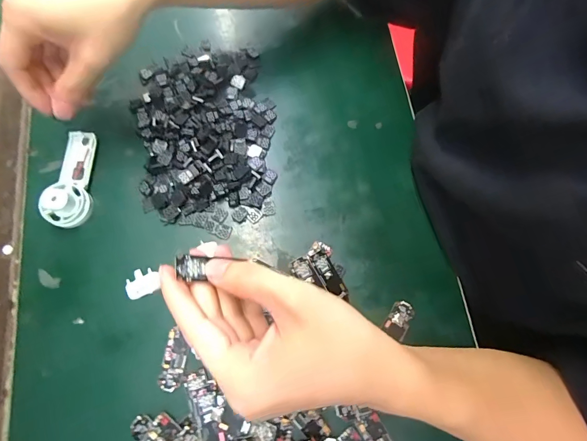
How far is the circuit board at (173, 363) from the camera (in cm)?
29.5
